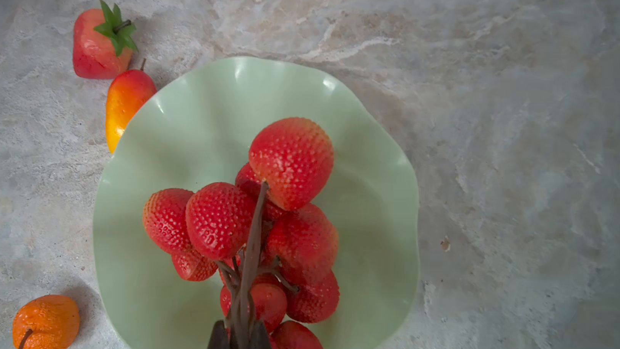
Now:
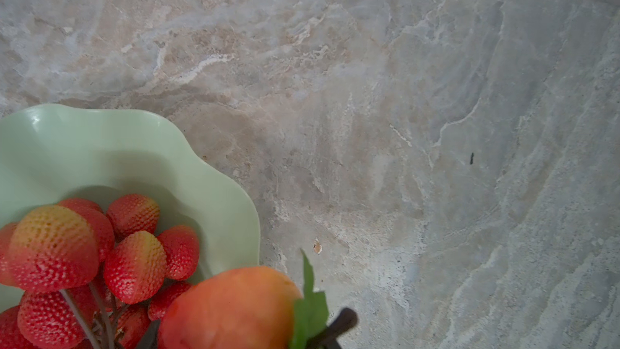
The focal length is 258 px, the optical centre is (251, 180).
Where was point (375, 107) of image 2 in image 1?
[557, 120]
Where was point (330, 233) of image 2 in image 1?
[464, 235]
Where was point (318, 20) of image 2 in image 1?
[504, 20]
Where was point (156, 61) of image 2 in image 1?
[323, 35]
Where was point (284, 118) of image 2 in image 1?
[439, 108]
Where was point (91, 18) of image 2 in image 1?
out of view
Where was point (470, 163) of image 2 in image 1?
out of view
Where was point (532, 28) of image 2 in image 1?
out of view
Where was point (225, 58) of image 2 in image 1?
[389, 42]
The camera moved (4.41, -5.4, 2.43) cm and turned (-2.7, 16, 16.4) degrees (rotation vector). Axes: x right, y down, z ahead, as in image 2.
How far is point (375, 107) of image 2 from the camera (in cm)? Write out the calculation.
In image 1: (557, 120)
Lens distortion: small
Corrected for the turn = (557, 120) rotated by (2.7, -16, -16.4) degrees = (405, 63)
Disparity in y = 63 - 107 = -44 px
Pixels from centre = 63 - 180 = -117 px
Depth = (focal length * move down - pixels from centre * move ahead) / disparity = (258 * (-5.4) - (-117) * 2.43) / (-44) = (-1393.2 - (-284.31)) / (-44) = -1108.89 / (-44) = 25.2 cm
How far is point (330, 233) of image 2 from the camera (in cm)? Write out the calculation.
In image 1: (464, 235)
Lens distortion: small
Corrected for the turn = (464, 235) rotated by (2.7, -16, -16.4) degrees = (367, 172)
Disparity in y = 172 - 233 = -61 px
Pixels from centre = 172 - 180 = -8 px
Depth = (focal length * move down - pixels from centre * move ahead) / disparity = (258 * (-5.4) - (-8) * 2.43) / (-61) = (-1393.2 - (-19.44)) / (-61) = -1373.76 / (-61) = 22.5 cm
